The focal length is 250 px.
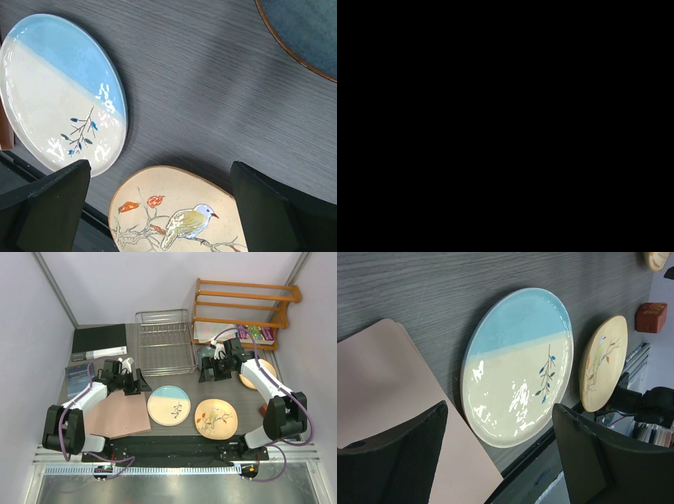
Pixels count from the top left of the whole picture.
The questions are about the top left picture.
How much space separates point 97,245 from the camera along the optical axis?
1.272ft

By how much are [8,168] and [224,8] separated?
424 mm

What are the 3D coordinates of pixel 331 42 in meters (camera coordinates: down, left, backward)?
(-0.062, -0.120, -0.184)

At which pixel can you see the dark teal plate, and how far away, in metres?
(320,28), 0.183 metres

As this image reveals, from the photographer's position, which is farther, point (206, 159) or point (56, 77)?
point (56, 77)

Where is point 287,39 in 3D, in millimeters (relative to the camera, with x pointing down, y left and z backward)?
(-64, -88, -184)

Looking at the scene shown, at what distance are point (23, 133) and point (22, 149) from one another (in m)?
0.044

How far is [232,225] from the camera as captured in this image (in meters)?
0.263

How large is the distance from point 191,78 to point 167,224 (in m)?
0.181

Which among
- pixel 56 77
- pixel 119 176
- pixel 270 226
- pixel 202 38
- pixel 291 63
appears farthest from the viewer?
pixel 119 176

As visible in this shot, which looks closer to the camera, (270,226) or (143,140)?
(270,226)

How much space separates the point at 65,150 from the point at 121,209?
112 mm

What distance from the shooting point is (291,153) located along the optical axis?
0.744ft

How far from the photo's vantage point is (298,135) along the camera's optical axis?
0.721 feet

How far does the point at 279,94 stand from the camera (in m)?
0.216

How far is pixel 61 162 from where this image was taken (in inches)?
13.52

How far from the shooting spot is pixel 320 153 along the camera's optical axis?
0.217m

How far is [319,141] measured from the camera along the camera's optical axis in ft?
0.705
